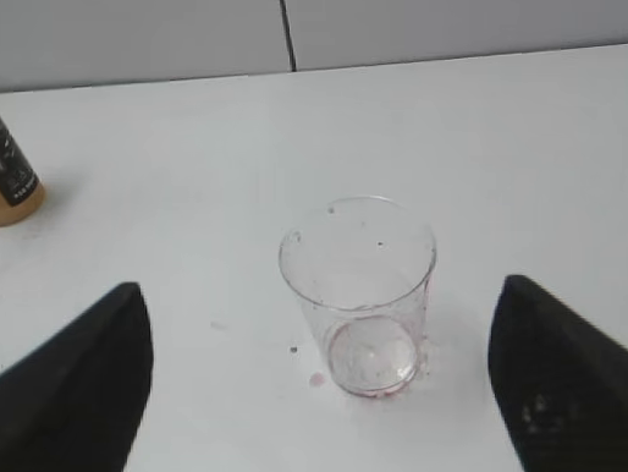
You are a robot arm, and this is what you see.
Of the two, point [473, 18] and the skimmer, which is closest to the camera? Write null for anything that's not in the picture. null
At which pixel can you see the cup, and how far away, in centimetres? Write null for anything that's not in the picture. [358, 295], 36.4 centimetres
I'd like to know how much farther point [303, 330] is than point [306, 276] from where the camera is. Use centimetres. 4.8 centimetres
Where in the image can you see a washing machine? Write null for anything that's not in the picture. null
